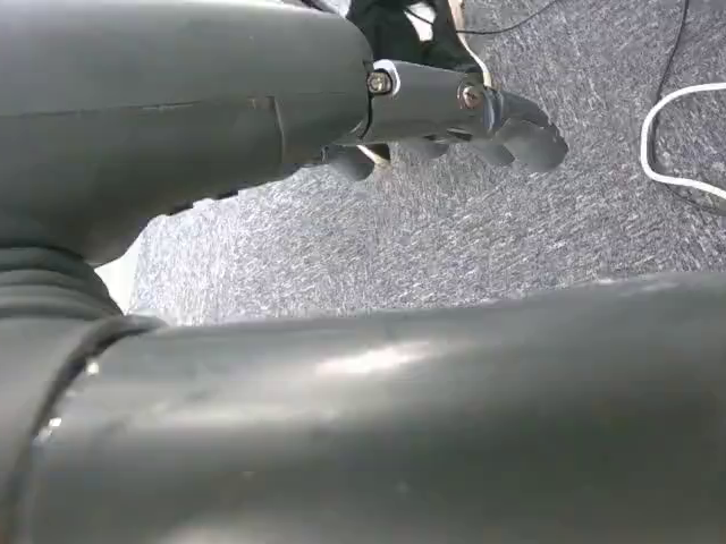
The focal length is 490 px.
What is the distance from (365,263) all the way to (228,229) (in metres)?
0.226

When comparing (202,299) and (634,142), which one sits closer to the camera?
(634,142)

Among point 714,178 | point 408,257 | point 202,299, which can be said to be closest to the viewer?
point 714,178

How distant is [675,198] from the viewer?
1.049ft

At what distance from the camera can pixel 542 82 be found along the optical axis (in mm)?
414

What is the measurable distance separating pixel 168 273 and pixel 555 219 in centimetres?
51.1

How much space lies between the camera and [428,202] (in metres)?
0.448

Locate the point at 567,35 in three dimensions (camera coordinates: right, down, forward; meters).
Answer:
(0.183, -0.212, 0.416)

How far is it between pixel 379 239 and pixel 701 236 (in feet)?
0.883

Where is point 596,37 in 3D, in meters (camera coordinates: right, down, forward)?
(0.200, -0.201, 0.397)

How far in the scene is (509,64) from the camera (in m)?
0.442

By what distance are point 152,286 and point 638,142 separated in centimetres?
60.9

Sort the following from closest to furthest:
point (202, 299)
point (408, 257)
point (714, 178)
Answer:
1. point (714, 178)
2. point (408, 257)
3. point (202, 299)

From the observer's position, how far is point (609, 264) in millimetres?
336

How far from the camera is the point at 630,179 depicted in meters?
0.343

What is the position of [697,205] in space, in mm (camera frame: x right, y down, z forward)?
(228, -46, 310)

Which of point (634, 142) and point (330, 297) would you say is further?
point (330, 297)

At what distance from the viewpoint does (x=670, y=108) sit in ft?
1.111

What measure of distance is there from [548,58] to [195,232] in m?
0.472

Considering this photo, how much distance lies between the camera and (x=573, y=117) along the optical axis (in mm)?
385

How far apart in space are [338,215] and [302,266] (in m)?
0.067

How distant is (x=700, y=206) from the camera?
0.308 m

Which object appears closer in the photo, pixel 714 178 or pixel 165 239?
pixel 714 178
